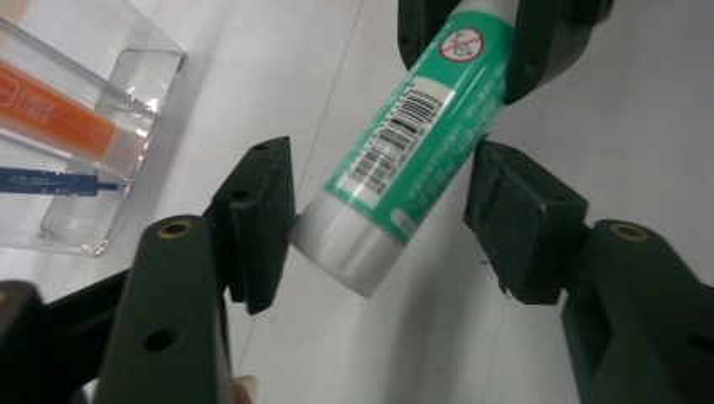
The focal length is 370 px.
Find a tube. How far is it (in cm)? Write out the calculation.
Position in the image: (357, 223)
Opposite edges: (384, 107), (461, 165)
Apparent span = √((461 - 384)² + (165 - 107)²) = 96 px
Real span ≈ 2.2 cm
Distance = focal length × real span / apparent span = 370 × 2.2 / 96 = 8.5 cm
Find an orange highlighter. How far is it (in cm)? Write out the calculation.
Position in the image: (42, 115)
Opposite edges: (49, 146), (74, 102)
Apparent span = √((74 - 49)² + (146 - 102)²) = 51 px
Real span ≈ 2.3 cm
Distance = focal length × real span / apparent span = 370 × 2.3 / 51 = 16.7 cm
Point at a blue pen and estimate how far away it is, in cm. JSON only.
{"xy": [21, 180], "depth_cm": 16.2}
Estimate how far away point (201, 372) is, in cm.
4.7
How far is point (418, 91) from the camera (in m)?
0.09
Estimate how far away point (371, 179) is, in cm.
8.1
